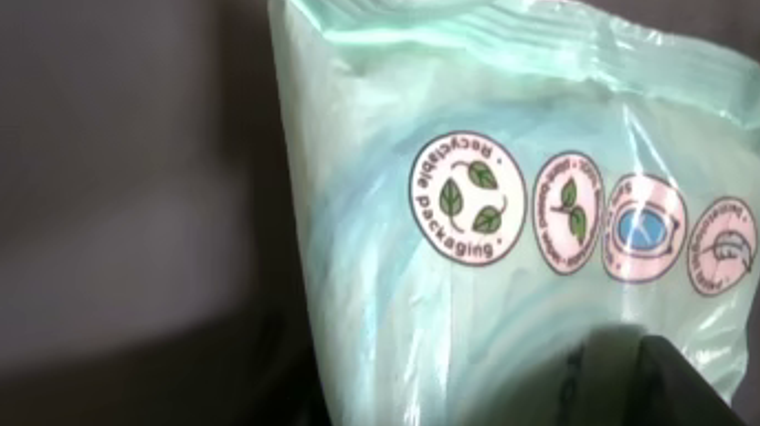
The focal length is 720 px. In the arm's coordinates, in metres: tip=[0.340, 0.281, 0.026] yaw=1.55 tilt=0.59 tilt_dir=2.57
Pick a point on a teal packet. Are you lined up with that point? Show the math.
Teal packet: at (537, 144)
Spot straight below the gripper: (461, 382)
Offset right in the picture ~ 0.001 m
Offset up in the picture ~ 0.032 m
Picture right, in the arm's axes = (cos(yaw), sin(yaw)) = (cos(1.55), sin(1.55)) = (0.021, 1.000)
Picture up, in the arm's axes = (-sin(yaw), cos(yaw)) = (-1.000, 0.021)
Move = offset right * picture right + offset up * picture up = 0.001 * (0.021, 1.000) + 0.032 * (-1.000, 0.021) = (-0.032, 0.002) m
Goal = tip + move = (0.340, 0.281) + (-0.032, 0.002) = (0.308, 0.283) m
Length of the move = sqrt((-0.032)**2 + 0.002**2) = 0.032 m
Lined up (within 0.02 m)? 0.032 >= 0.02, so no
